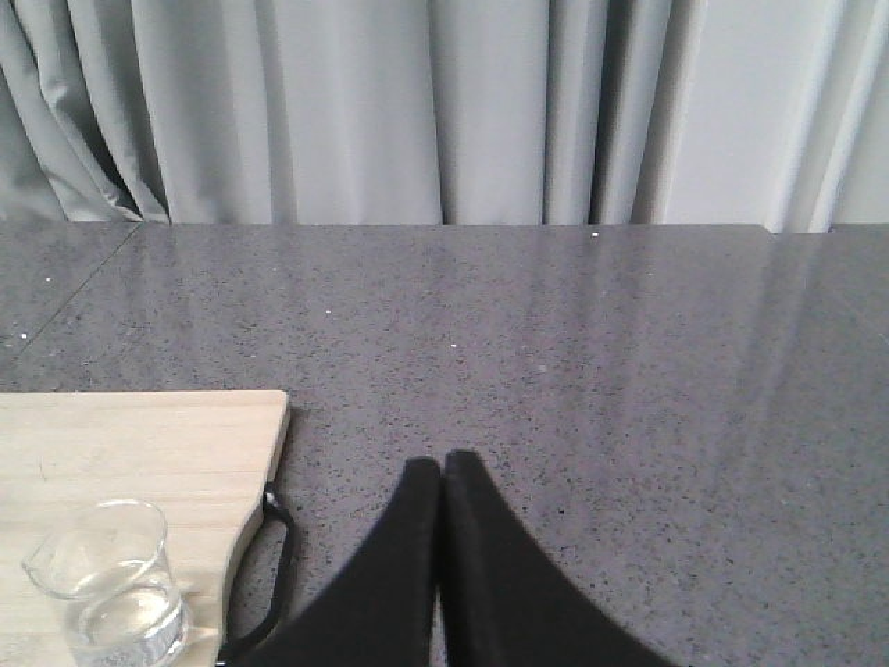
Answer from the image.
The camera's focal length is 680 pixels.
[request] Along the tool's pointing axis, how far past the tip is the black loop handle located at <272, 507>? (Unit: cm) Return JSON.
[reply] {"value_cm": 21.2}
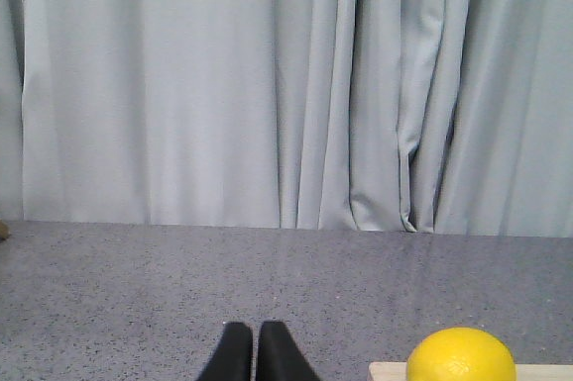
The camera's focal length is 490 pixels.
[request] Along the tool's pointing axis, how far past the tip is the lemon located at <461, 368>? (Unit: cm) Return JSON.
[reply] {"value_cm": 17.9}
